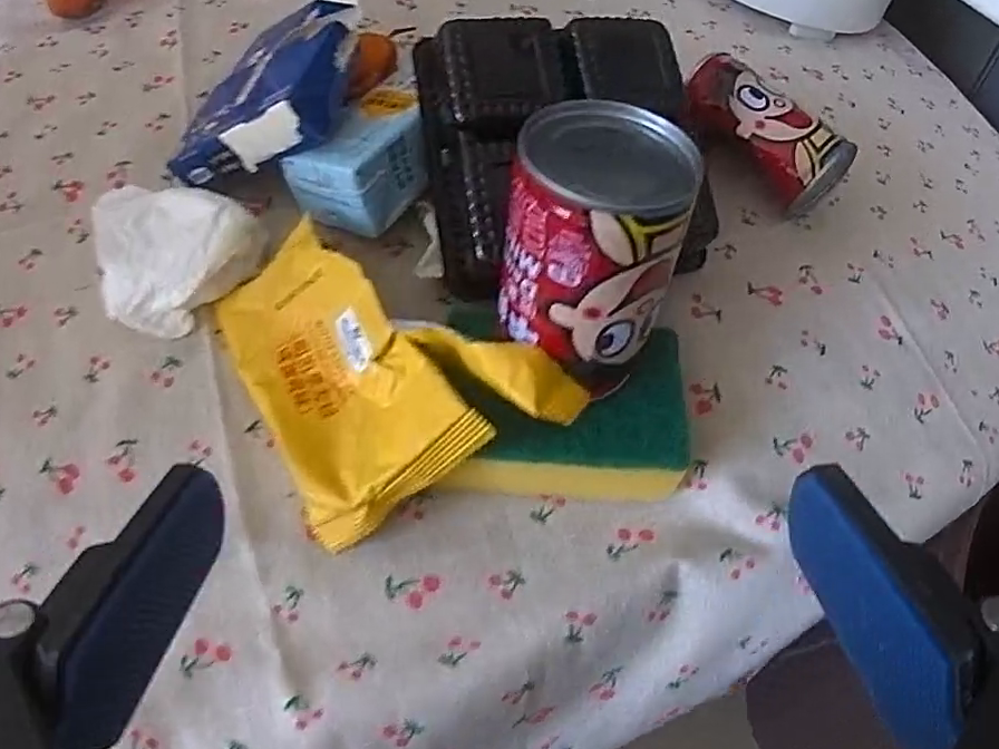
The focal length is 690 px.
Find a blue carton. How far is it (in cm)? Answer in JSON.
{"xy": [356, 184], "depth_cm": 25.7}
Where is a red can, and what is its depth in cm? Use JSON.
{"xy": [802, 154], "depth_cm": 28.6}
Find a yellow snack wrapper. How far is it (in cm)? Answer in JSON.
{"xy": [362, 416], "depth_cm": 22.2}
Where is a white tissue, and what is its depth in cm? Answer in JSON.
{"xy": [176, 250], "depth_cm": 24.6}
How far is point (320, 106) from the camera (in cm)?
25.9
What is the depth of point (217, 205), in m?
0.257
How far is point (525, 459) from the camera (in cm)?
21.4
